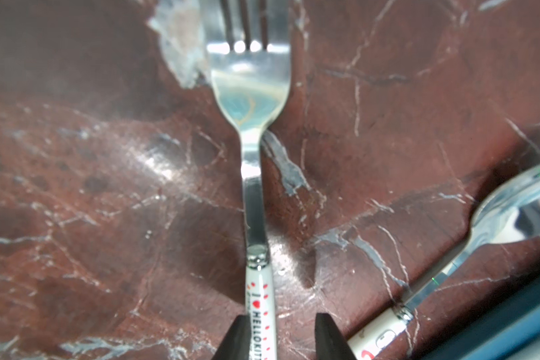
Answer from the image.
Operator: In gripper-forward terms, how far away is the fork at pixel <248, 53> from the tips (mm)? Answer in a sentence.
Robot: Looking down the gripper's axis, the fingertips are behind the fork at pixel <248, 53> by 11 millimetres.
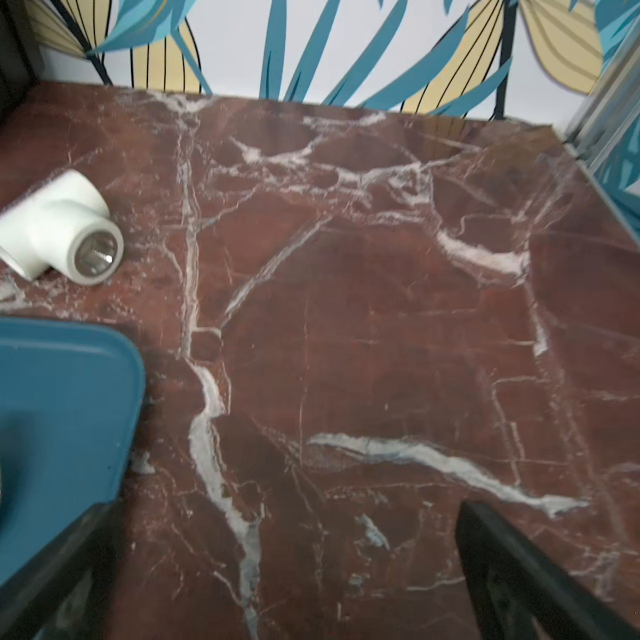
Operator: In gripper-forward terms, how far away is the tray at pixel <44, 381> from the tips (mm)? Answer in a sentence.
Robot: Looking down the gripper's axis, the fingertips are behind the tray at pixel <44, 381> by 83 millimetres.
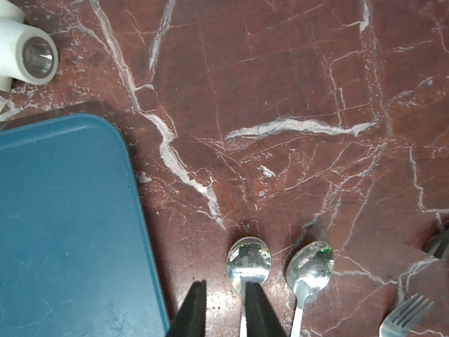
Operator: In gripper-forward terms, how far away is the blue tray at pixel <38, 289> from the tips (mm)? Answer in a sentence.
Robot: Looking down the gripper's axis, the fingertips are behind the blue tray at pixel <38, 289> by 57 millimetres.
